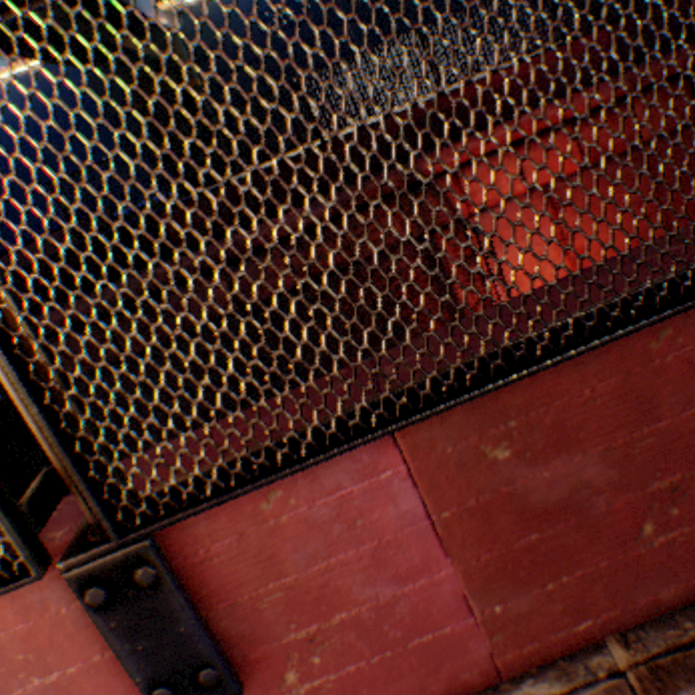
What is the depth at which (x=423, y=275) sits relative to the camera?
494 inches

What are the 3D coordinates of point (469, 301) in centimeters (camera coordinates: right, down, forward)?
(251, -98, 1280)

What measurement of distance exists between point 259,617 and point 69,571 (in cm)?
54

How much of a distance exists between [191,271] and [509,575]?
1091cm

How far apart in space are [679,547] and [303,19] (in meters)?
1.82

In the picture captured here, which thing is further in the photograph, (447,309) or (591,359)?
(447,309)

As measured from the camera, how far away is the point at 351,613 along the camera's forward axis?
1.97 m

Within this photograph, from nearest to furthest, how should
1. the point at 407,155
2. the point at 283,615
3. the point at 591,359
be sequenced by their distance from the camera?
the point at 591,359
the point at 283,615
the point at 407,155

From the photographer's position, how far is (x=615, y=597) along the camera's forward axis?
2007 mm

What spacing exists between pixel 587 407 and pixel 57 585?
5.02 ft

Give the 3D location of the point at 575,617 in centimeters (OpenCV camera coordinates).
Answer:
(71, 81, 203)

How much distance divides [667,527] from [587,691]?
52 centimetres

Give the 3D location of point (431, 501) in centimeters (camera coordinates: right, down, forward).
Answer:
(24, 42, 185)

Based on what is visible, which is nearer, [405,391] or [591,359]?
[405,391]

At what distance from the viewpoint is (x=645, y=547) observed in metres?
1.95

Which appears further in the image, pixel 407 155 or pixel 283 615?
pixel 407 155

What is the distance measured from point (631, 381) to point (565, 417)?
8.1 inches

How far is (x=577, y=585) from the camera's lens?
198 cm

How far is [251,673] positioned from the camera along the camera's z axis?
6.65 feet

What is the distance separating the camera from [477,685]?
2098 mm

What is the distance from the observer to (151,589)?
1800 mm

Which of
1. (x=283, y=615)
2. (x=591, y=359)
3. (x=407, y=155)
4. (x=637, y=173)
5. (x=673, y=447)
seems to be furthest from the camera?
(x=407, y=155)

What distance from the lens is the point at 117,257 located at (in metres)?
12.3
